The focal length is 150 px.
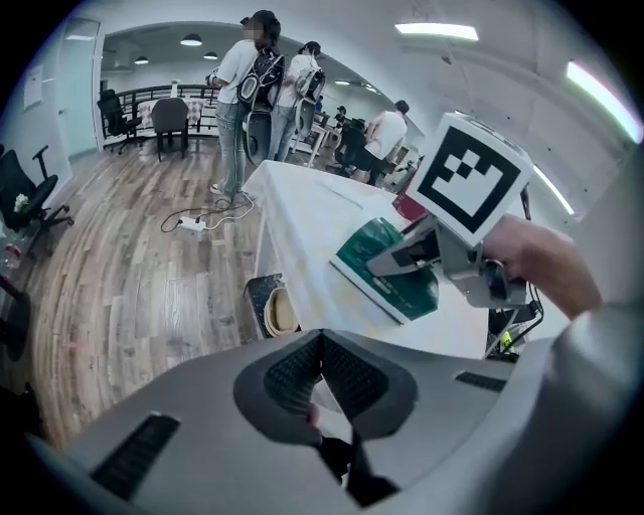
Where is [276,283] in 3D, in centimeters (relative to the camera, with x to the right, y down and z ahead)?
(-24.3, 14.1, 77.6)

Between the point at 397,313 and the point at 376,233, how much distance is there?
126 mm

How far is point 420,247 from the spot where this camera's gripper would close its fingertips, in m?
0.105

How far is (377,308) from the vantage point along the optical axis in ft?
0.727

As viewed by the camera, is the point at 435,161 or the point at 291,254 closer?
the point at 435,161

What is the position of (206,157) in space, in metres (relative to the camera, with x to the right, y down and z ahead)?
(-1.591, -1.368, 1.575)

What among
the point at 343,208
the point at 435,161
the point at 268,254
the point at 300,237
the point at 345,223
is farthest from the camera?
the point at 268,254

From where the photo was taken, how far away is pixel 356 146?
210.9 centimetres

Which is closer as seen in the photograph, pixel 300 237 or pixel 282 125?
pixel 300 237

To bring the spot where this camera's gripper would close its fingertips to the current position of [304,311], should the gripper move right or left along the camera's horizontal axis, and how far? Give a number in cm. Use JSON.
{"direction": "left", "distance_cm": 3.8}

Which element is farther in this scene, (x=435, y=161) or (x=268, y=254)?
(x=268, y=254)

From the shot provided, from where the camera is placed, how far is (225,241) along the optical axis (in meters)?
1.003

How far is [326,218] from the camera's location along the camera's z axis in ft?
1.054

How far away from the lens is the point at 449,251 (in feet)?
0.332

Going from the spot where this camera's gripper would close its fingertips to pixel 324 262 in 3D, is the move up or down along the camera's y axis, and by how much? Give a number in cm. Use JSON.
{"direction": "up", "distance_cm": 4.5}

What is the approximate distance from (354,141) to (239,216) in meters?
2.164

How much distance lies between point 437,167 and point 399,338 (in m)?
0.225

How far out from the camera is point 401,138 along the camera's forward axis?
1761 mm

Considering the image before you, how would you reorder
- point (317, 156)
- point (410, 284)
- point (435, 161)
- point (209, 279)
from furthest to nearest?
point (317, 156) > point (209, 279) > point (410, 284) > point (435, 161)

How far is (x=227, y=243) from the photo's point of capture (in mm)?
1001

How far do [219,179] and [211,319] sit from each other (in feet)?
4.905

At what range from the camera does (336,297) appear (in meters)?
0.206

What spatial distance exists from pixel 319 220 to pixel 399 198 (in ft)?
1.383

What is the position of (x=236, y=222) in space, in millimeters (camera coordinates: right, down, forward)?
(-707, -280, 1149)

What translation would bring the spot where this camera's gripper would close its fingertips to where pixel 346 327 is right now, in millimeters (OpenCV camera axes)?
(23, 37, 73)

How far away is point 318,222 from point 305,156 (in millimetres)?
3428

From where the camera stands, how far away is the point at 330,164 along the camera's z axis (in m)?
3.210
